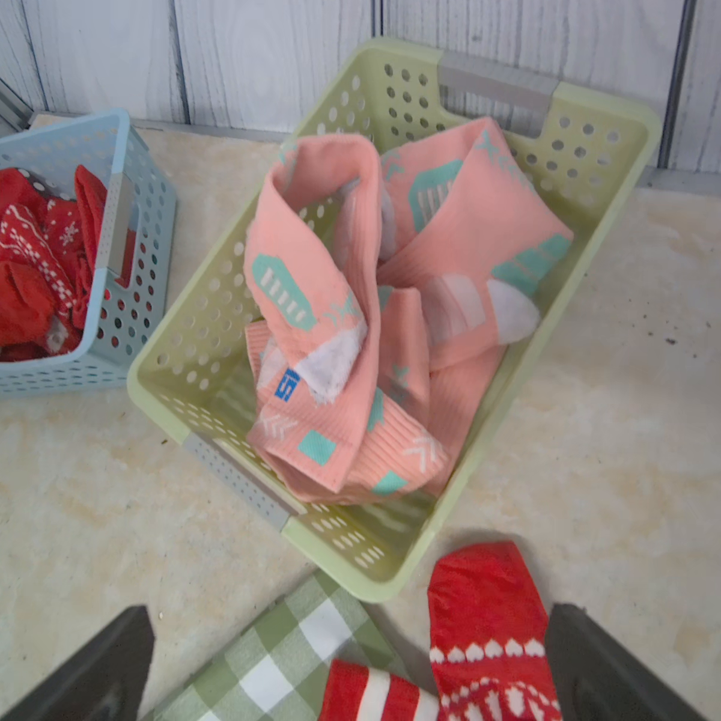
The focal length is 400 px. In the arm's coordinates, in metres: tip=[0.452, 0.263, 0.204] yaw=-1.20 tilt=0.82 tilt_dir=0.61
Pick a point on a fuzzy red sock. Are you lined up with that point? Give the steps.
Fuzzy red sock: at (486, 609)
Where the gripper would land if lowered vertically: (408, 573)
Offset right in the image: about 0.038 m
Offset up in the image: about -0.022 m
Image right, in the arm's axes = (cos(yaw), sin(yaw)) = (cos(-1.20), sin(-1.20)) = (0.362, -0.932)
Image up, in the arm's axes = (-sin(yaw), cos(yaw)) = (0.932, 0.362)
Move = offset right * image right + offset up * image up = 0.038 * (0.362, -0.932) + (-0.022) * (0.932, 0.362) = (-0.007, -0.043) m
Goal = tip + move = (0.452, 0.263) + (-0.007, -0.043) = (0.445, 0.220) m
Distance to move = sqrt((-0.007)^2 + (-0.043)^2) = 0.044 m
Lined up (within 0.02 m)? 0.044 >= 0.02, so no
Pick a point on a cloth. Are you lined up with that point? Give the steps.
Cloth: at (265, 679)
Where the gripper would land if lowered vertically: (408, 573)
Offset right in the image: about -0.097 m
Offset up in the image: about -0.064 m
Image right, in the arm's axes = (cos(yaw), sin(yaw)) = (cos(-1.20), sin(-1.20)) = (0.362, -0.932)
Image up, in the arm's axes = (-sin(yaw), cos(yaw)) = (0.932, 0.362)
Move = offset right * image right + offset up * image up = -0.097 * (0.362, -0.932) + (-0.064) * (0.932, 0.362) = (-0.095, 0.067) m
Goal = tip + move = (0.452, 0.263) + (-0.095, 0.067) = (0.357, 0.330) m
Distance to move = sqrt((-0.095)^2 + 0.067^2) = 0.116 m
Lined up (within 0.02 m)? 0.116 >= 0.02, so no
